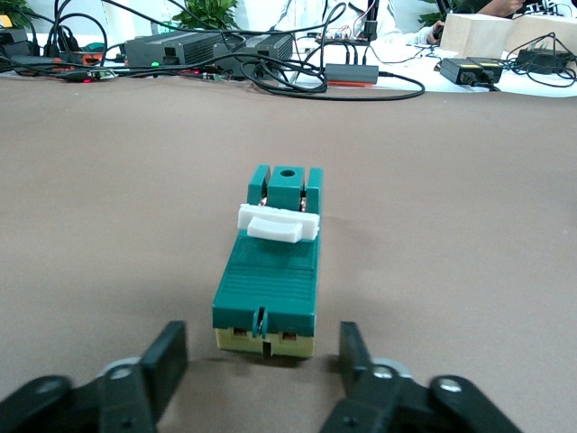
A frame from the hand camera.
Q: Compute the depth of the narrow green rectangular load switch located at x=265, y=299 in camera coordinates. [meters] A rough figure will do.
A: 0.15 m
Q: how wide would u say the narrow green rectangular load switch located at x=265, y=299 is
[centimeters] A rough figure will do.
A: 4 cm
